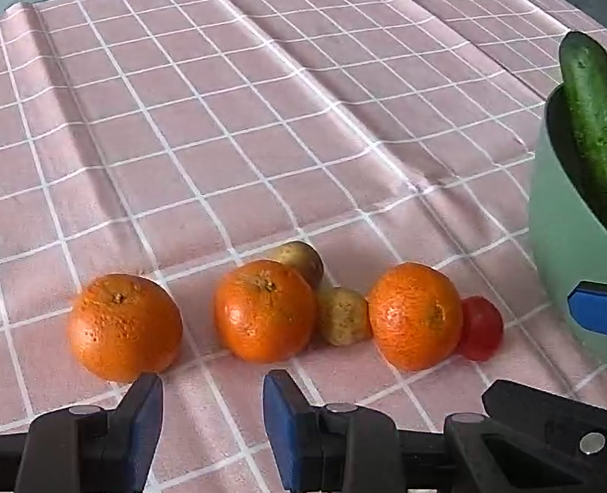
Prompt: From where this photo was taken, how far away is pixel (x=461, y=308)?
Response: 24.8 centimeters.

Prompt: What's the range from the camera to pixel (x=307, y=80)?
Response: 40.1 centimeters.

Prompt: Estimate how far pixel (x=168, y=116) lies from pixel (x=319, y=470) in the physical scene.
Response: 30.2 centimeters.

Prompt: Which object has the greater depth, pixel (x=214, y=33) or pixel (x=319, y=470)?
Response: Pixel (x=214, y=33).

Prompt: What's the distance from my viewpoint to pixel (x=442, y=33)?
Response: 48.9 centimeters.

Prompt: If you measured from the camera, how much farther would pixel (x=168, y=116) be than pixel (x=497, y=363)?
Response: 9.1 centimeters.

